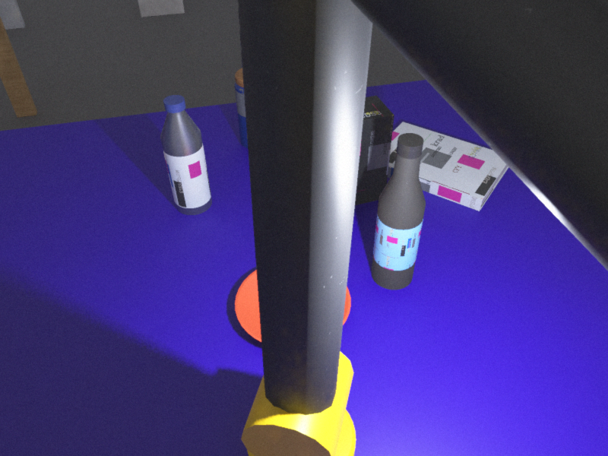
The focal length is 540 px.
Prompt: What's the range from the camera to the book at (453, 167) in mm? No need to be exact. Digits only.
Response: 941

Prompt: How far does the spot at (193, 207) lie from the point of view of this shot in mm? No need to be exact. Digits only.
Response: 881

Prompt: I'd like the distance from the camera to the bottle at (185, 159). In mm, please. No need to be exact. Digits only.
Response: 818

Prompt: Report the depth value at the spot at (384, 143). In mm, please. No need to be exact. Digits only.
Response: 838

